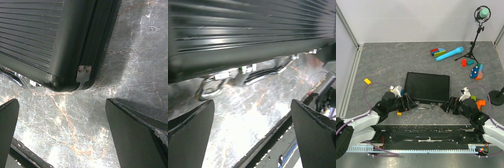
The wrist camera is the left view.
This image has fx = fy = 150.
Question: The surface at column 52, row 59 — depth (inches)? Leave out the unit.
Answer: 4.4

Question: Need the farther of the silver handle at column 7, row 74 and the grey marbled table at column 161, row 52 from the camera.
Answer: silver handle

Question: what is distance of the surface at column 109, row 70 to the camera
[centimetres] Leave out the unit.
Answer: 15.8

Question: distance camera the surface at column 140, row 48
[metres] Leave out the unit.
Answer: 0.142

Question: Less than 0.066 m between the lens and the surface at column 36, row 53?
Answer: No

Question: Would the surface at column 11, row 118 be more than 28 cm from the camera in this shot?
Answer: No

